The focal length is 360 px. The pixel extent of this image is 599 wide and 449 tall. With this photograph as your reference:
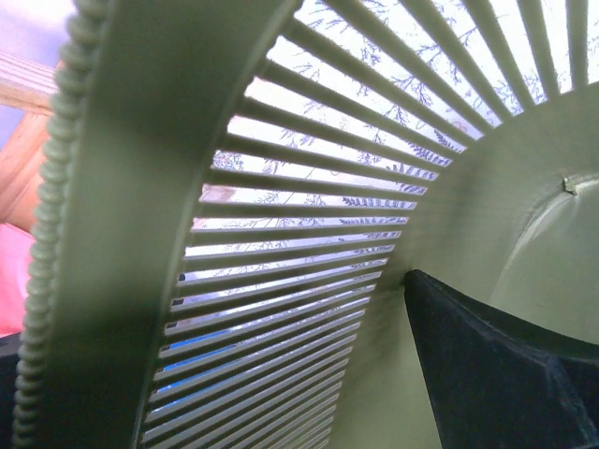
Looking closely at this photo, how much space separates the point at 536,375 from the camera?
2.65 inches

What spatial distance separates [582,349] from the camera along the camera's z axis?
7.0 centimetres

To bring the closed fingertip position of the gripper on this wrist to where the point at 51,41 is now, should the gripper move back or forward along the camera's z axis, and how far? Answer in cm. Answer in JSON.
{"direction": "forward", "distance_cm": 24.0}

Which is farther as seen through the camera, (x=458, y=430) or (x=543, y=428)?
(x=458, y=430)

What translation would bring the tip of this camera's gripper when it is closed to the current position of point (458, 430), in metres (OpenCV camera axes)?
(0.047, 0.038, -0.049)

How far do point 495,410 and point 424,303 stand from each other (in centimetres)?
4.8

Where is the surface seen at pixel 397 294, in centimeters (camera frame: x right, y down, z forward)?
(4.0, 2.7, 15.3)

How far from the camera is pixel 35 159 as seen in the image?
1.513 feet

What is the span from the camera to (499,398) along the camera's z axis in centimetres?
8.0

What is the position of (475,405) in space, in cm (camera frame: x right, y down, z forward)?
(4.4, 4.4, 9.1)

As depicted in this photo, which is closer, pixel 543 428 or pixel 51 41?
pixel 543 428

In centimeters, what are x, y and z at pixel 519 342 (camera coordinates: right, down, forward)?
(4.6, 2.4, 7.5)

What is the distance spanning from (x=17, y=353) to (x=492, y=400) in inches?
3.86

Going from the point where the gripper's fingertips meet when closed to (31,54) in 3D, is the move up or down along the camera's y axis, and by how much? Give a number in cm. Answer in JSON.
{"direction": "up", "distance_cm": 20.7}

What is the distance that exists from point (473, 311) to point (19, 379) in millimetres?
102

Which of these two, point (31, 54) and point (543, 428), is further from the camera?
point (31, 54)

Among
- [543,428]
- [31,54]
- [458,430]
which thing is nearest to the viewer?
[543,428]

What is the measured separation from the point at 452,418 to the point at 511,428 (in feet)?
0.100

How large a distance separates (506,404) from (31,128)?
1.758ft

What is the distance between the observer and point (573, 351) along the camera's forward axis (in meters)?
0.068

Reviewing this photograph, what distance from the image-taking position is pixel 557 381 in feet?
0.203

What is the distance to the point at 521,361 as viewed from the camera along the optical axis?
0.072 m

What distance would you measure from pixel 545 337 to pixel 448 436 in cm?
4.7

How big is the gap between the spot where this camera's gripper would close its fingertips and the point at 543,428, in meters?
0.097

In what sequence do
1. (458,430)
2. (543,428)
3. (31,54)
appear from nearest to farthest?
(543,428) < (458,430) < (31,54)

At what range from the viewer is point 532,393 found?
0.069 meters

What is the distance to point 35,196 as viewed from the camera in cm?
47.9
